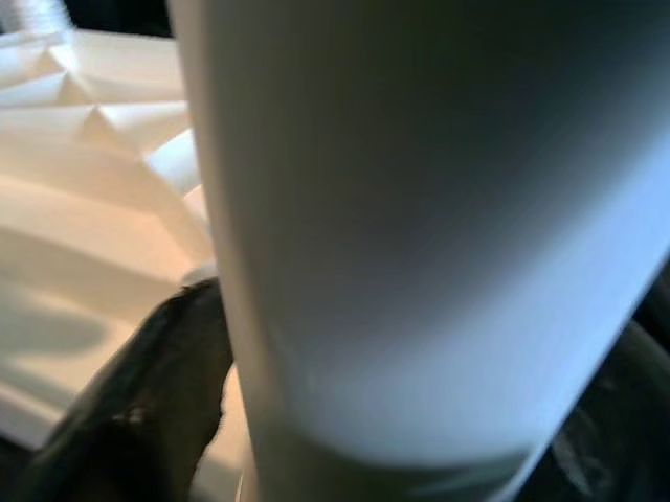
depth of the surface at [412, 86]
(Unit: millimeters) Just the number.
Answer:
34
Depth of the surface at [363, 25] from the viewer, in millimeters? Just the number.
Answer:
34
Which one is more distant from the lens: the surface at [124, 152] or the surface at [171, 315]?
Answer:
surface at [124, 152]
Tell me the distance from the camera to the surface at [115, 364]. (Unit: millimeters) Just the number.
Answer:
60
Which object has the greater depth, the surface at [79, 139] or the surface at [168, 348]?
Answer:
surface at [79, 139]
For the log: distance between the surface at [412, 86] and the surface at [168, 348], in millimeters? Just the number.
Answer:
49
